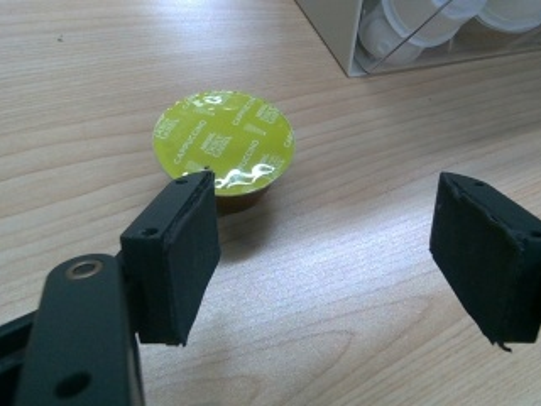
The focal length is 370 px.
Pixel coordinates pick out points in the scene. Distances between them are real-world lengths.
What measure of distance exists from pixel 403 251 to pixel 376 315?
0.112 feet

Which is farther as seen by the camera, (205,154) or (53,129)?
(53,129)

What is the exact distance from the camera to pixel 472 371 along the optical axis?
0.137 m

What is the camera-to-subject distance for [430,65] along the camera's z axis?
239 millimetres

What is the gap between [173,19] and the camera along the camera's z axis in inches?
9.43

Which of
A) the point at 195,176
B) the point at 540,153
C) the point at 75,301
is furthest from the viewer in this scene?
the point at 540,153

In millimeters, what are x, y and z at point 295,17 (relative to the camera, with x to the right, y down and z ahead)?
(17, -129, 255)

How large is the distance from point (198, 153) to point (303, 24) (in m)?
0.161

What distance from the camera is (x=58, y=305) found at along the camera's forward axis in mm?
65

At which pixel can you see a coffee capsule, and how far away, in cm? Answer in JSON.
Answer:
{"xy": [224, 139], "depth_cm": 14.4}

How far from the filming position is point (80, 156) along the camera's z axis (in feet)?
0.581

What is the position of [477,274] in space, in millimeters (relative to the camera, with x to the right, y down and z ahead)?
(49, 17, 83)

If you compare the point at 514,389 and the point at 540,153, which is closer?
the point at 514,389

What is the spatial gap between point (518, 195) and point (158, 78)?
0.681 feet

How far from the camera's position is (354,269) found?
15.7cm

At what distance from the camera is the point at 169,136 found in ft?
0.469

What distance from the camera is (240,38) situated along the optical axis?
0.774 feet

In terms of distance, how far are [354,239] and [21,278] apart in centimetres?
13.4
